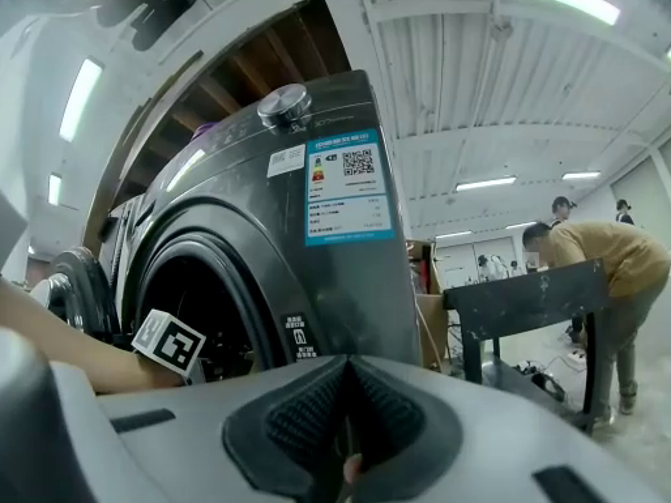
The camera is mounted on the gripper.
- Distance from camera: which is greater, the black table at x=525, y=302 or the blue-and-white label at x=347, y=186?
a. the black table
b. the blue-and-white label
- a
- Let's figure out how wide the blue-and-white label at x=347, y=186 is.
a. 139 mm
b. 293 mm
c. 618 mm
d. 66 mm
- d
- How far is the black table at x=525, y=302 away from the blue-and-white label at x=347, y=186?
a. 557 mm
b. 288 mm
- a
